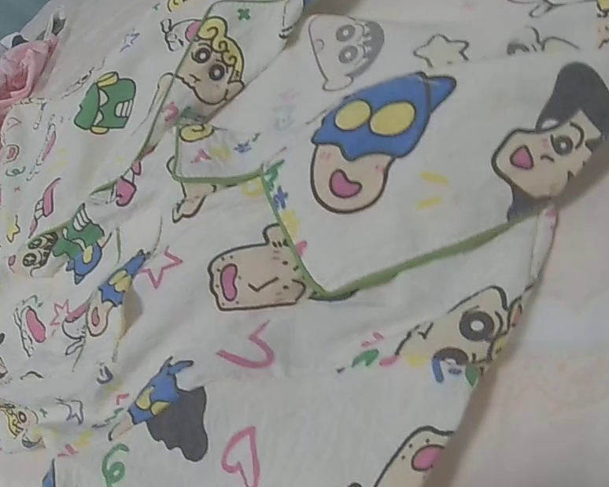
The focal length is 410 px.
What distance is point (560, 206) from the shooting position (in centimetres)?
11.3

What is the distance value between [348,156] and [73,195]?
0.775ft

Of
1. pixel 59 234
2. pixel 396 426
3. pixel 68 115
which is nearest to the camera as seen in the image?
pixel 396 426

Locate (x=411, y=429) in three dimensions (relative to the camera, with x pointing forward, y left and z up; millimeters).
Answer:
(99, -29, -49)

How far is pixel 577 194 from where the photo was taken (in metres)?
0.11

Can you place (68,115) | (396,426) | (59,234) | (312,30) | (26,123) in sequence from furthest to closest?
(26,123) > (68,115) > (59,234) > (312,30) > (396,426)

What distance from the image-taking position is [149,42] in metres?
0.31

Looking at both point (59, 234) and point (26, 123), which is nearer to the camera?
point (59, 234)

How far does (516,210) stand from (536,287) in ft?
0.08

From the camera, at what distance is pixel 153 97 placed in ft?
0.94

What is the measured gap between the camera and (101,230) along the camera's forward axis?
0.801ft

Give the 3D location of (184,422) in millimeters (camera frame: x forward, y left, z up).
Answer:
(137, 46, -63)

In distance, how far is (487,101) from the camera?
4.51 inches

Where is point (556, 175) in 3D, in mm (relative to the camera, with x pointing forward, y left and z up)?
(112, -73, 25)

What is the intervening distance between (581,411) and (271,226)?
0.12 metres

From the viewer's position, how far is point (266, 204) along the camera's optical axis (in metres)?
0.16

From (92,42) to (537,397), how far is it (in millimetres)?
620

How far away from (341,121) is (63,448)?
0.583ft

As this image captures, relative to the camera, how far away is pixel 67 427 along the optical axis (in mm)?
178

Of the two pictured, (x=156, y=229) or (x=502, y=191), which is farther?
(x=156, y=229)

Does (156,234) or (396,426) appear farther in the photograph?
(156,234)

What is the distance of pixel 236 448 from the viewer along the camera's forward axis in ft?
0.41

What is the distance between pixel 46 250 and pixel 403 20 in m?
0.27
